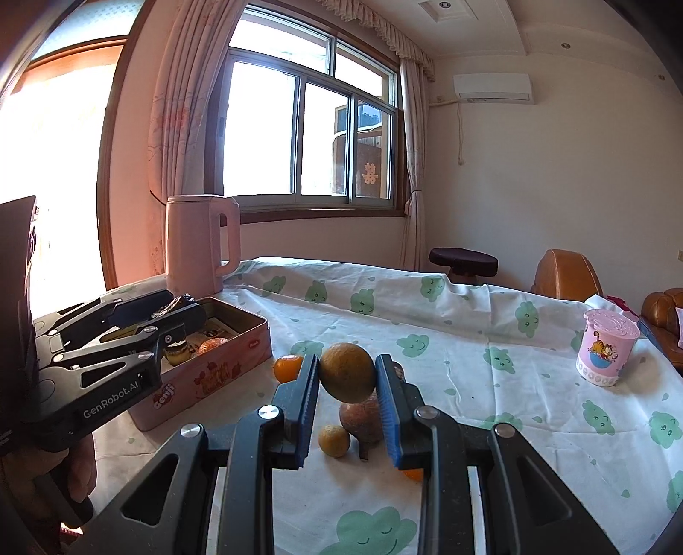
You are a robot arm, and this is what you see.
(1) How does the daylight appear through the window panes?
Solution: Very bright and overexposed.
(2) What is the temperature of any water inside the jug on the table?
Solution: The temperature of any water in the jug cannot be determined from the photo.
(3) If I'm looking through this camera, how far away is the reddish fruit seen at (363, 421)? Answer in cm. No need to be exact.
Solution: 18 centimeters
(4) how far apart the small yellow fruit seen at (334, 441) and the spot seen at (205, 380)
Answer in cm. No need to be exact.
Solution: 15 centimeters
(5) Calculate the distance from pixel (492, 129) to the yellow-brown fruit seen at (347, 372). Answer in cm. No need to be exact.
Solution: 273 centimeters
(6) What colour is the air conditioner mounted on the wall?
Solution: The air conditioner is white.
(7) Let me know the depth of the spot seen at (205, 380). Answer in cm. No need to be exact.
Solution: 23 centimeters
